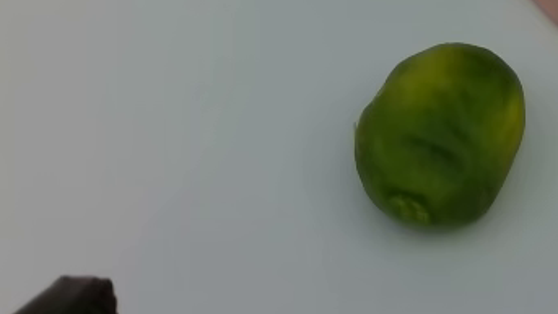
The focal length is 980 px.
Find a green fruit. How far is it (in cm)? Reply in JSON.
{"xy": [440, 130], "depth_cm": 35.7}
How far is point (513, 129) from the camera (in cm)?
37.1
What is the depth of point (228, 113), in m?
0.415
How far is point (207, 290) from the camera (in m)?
0.367
